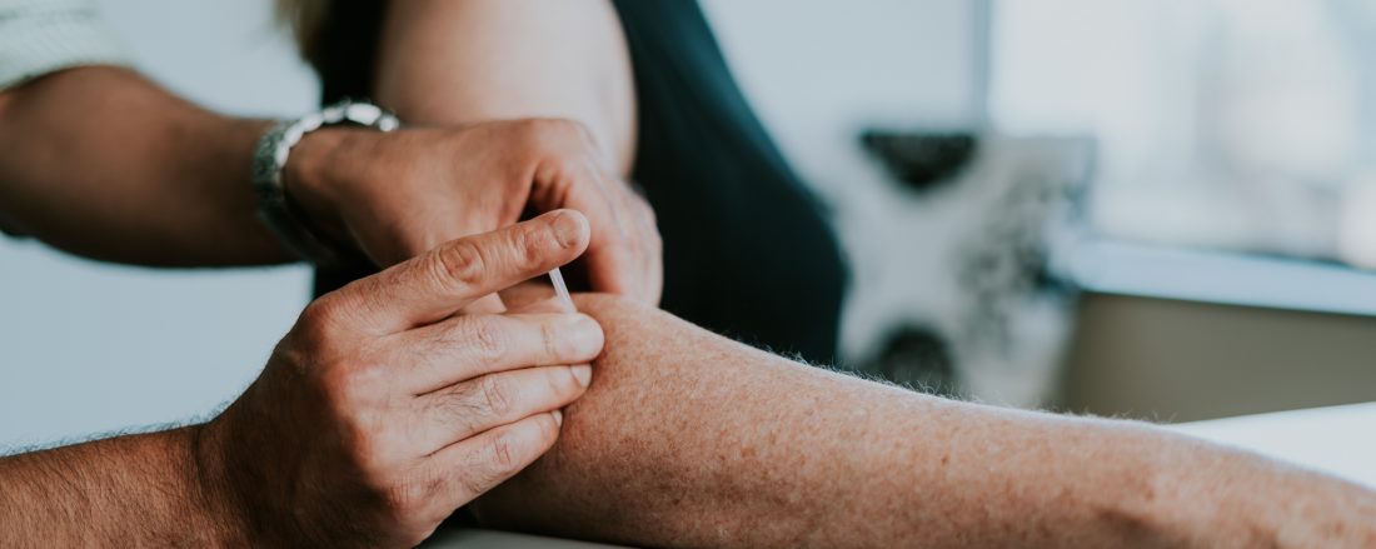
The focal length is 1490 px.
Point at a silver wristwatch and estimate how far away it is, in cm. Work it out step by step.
Pixel: (277, 163)
Endpoints: (277, 235), (345, 99)
Size in pixels = √((345 - 277)² + (235 - 99)²) = 152 px
Real size ≈ 5.9 cm
Depth = focal length × real size / size in pixels = 1490 × 5.9 / 152 = 57.8 cm
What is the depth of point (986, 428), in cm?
44.3
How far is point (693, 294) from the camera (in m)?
0.689
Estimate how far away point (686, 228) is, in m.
0.677
